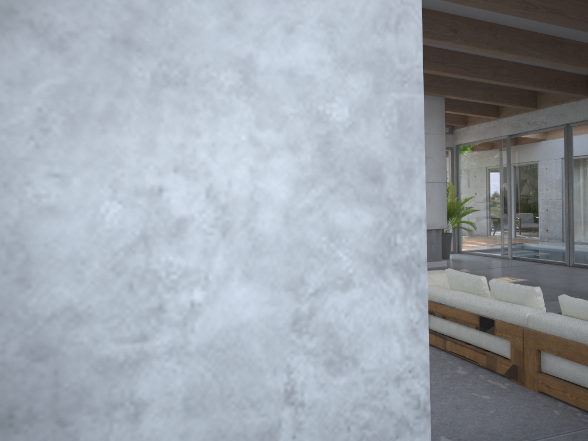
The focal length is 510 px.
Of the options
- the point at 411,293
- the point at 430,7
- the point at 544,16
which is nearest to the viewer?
the point at 411,293

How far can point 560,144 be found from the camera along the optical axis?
32.7 ft

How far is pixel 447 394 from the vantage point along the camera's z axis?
3.50 metres

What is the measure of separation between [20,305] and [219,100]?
293 millimetres

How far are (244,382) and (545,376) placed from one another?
3.44 m

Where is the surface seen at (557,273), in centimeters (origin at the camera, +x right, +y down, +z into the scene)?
(462, 93, 894)

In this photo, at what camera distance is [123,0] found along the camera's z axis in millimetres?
530

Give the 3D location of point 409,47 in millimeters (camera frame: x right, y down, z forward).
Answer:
(146, -218, 644)

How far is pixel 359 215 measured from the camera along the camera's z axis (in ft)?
2.05

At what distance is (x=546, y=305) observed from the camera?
633 cm

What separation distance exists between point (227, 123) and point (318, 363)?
30 cm

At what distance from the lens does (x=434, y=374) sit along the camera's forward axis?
391 cm

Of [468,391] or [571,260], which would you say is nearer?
[468,391]

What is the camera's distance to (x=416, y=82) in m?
0.65

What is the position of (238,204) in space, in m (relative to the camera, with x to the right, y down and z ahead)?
(-0.06, -0.02, 0.58)

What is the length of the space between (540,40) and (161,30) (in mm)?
8047

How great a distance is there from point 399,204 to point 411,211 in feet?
0.06

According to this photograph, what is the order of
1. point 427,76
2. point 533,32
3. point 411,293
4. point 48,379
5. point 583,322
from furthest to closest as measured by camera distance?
point 427,76, point 533,32, point 583,322, point 411,293, point 48,379

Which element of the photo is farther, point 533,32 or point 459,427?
point 533,32

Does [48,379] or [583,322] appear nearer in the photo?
[48,379]

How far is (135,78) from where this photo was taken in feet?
1.76

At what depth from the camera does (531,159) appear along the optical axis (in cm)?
1068

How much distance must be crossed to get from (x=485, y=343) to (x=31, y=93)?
4.06 metres
